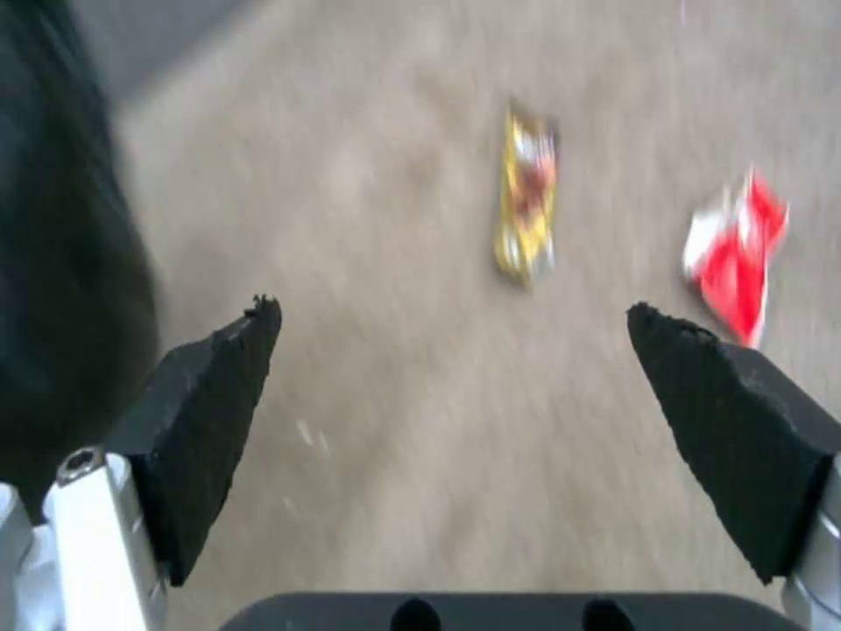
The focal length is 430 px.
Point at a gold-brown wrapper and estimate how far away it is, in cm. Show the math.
Location: (526, 204)
Edge pixels: (520, 284), (536, 114)
Size in pixels = sqrt((536 - 520)^2 + (284 - 114)^2) = 171 px
Real size: about 20.4 cm
Distance = focal length * real size / size in pixels = 430 * 20.4 / 171 = 51.3 cm
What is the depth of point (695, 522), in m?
0.376
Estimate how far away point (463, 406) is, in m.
0.422
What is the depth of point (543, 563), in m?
0.364
